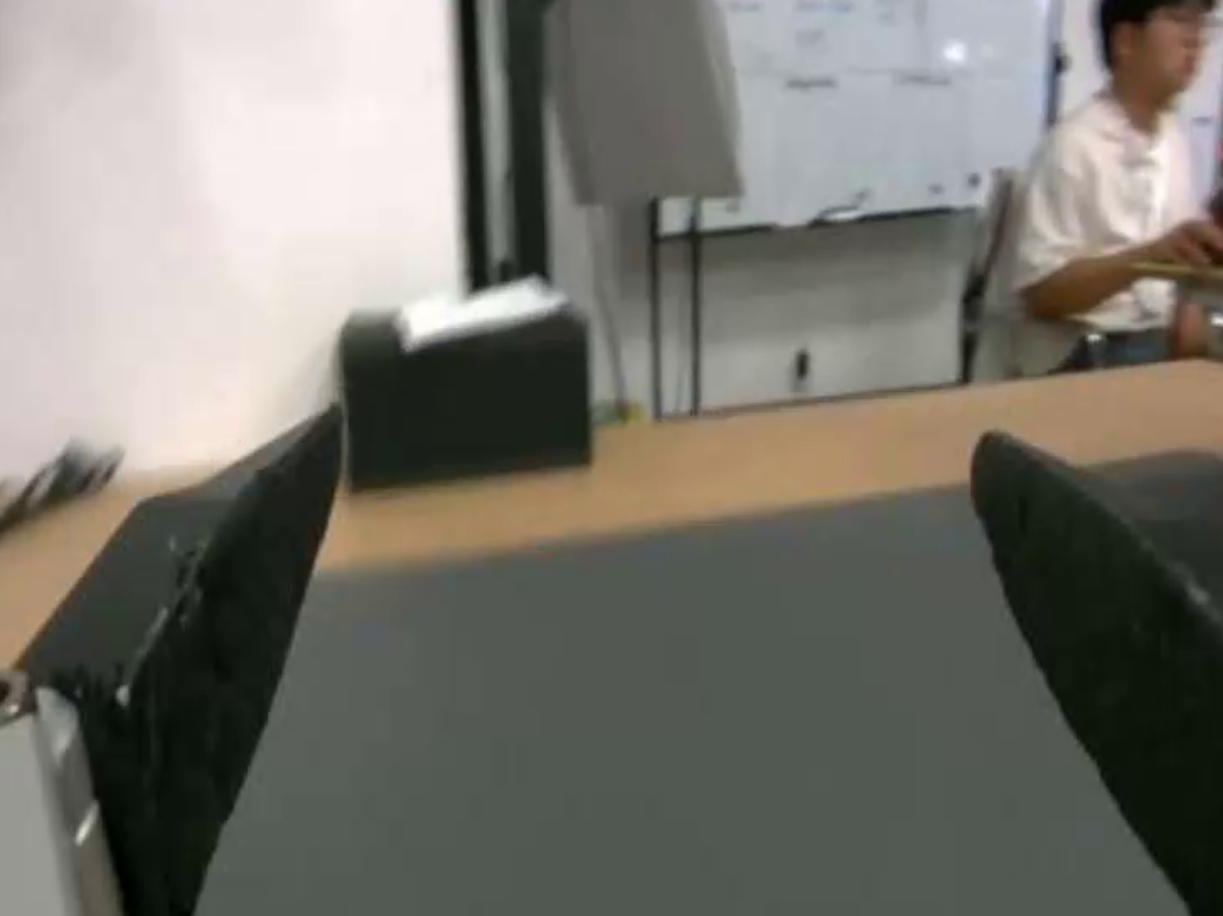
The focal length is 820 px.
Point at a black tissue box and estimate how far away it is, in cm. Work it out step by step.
Position in the image: (487, 403)
Endpoints: (346, 402), (588, 386)
Span in the image = √((588 - 346)² + (402 - 386)²) = 243 px
Physical span ≈ 18.7 cm
Depth = focal length · physical span / span in the image = 820 · 18.7 / 243 = 63.1 cm
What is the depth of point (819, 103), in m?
2.90
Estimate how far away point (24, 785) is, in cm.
6.9
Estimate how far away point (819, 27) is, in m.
2.85
